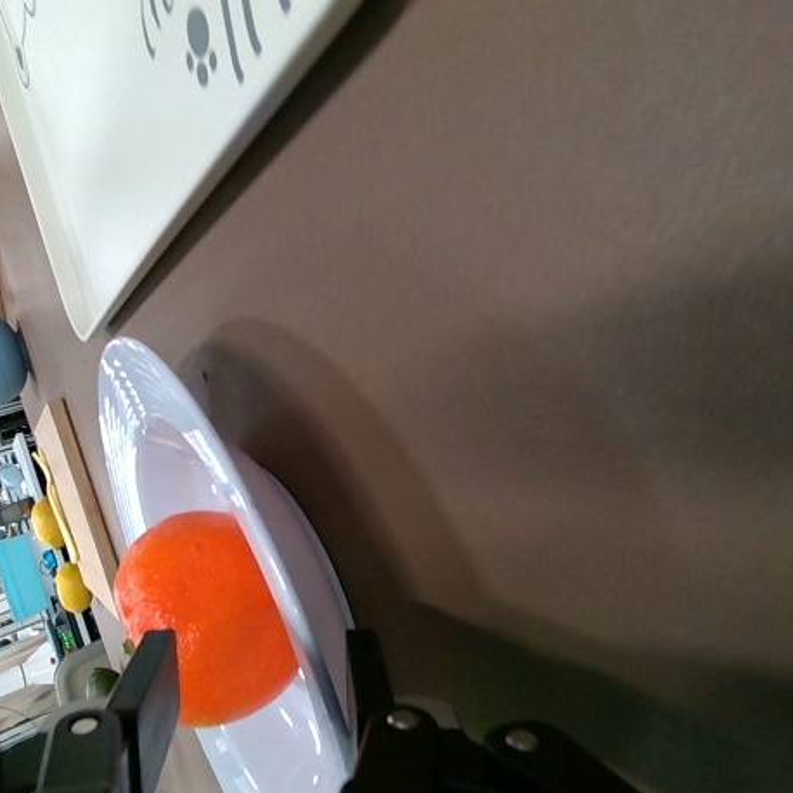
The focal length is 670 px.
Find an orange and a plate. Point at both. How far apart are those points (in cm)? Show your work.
Orange: at (189, 579), depth ≈ 20.3 cm
Plate: at (283, 760), depth ≈ 25.7 cm
Difference across the image ≈ 8.7 cm
Depth difference = 25.7 - 20.3 = 5.4 cm
Distance = sqrt(difference across the image^2 + depth difference^2) = sqrt(8.7^2 + 5.4^2) = 10.2 cm
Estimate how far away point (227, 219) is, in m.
0.208
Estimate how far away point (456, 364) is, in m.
0.134
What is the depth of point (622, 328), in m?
0.098
